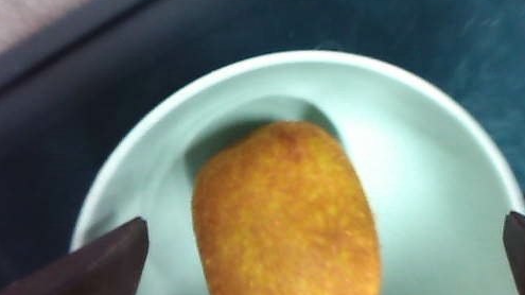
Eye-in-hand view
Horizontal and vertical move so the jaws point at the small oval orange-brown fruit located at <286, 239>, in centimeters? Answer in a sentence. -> Aiming the tool tip at the small oval orange-brown fruit located at <286, 239> without moving forward requires 1.3 cm to the left and 0.9 cm down.
